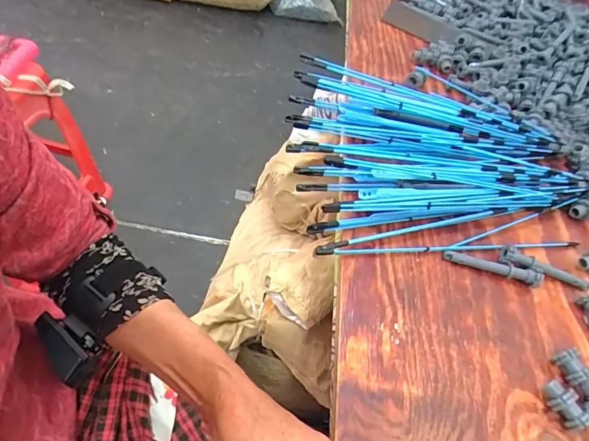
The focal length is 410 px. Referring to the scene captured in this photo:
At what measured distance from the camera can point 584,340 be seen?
1.398 feet

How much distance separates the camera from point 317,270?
0.69 metres

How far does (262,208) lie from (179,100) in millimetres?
794

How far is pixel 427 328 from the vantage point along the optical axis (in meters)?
0.39

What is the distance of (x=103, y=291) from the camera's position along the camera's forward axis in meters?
0.35

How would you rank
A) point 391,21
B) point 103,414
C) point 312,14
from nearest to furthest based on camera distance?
point 103,414, point 391,21, point 312,14

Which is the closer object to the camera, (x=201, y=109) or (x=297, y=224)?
(x=297, y=224)

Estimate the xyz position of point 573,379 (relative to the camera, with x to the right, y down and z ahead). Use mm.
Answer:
(246, 140, 378)

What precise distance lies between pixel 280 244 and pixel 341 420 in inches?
23.87

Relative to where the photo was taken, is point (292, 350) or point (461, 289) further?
point (292, 350)

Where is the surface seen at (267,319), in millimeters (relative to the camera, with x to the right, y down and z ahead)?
(-51, 186, 774)

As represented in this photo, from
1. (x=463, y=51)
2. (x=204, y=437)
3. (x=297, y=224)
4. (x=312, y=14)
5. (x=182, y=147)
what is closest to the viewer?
(x=204, y=437)

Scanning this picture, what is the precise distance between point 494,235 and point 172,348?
1.198 feet

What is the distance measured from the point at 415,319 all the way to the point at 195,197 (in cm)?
111.7

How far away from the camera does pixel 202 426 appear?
47.6cm

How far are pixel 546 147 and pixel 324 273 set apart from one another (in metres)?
0.36

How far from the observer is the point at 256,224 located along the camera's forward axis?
1085 millimetres

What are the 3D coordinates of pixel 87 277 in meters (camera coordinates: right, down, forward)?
(-0.182, 0.050, 0.354)

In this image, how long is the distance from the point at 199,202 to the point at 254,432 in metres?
1.18

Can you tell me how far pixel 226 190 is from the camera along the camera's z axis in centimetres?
145.1

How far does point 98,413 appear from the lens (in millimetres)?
417

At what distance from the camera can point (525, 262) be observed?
448 millimetres

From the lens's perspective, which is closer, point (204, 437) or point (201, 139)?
point (204, 437)
